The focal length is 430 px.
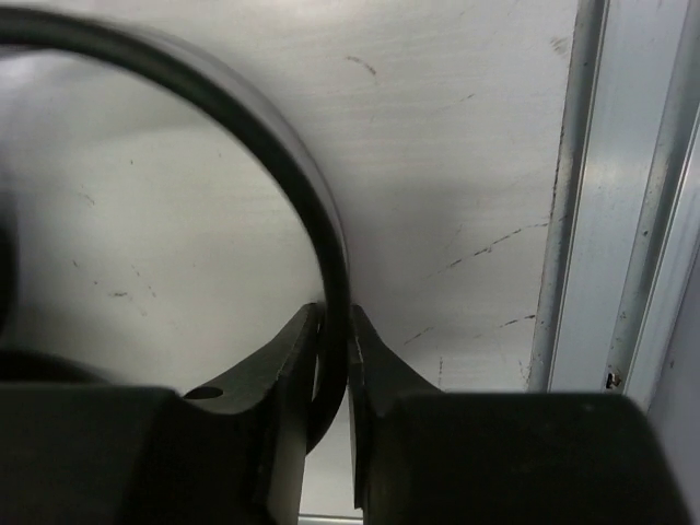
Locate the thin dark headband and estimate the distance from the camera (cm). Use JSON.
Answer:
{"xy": [273, 141], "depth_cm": 10.7}

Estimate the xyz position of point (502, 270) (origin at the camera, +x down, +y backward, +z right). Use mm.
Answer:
(1, -135, 48)

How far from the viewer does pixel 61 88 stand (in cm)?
12.1

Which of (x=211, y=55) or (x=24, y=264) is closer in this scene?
(x=211, y=55)

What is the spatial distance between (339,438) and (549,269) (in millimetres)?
108

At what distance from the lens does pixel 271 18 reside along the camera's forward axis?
0.107 metres

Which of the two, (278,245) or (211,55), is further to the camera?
(278,245)

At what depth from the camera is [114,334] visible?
165 millimetres

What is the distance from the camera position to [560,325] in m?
0.147

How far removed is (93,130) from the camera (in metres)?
0.126

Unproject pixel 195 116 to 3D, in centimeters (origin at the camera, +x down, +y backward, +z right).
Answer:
(-4.3, -12.1, -4.4)

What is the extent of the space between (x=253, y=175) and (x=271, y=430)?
0.267 feet

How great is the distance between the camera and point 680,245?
137mm

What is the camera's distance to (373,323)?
0.150m

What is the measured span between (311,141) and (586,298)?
10.4cm

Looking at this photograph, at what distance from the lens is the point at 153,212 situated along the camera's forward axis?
138 millimetres

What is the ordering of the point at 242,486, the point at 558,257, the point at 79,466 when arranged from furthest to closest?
the point at 558,257
the point at 242,486
the point at 79,466

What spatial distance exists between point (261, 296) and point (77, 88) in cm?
8.3
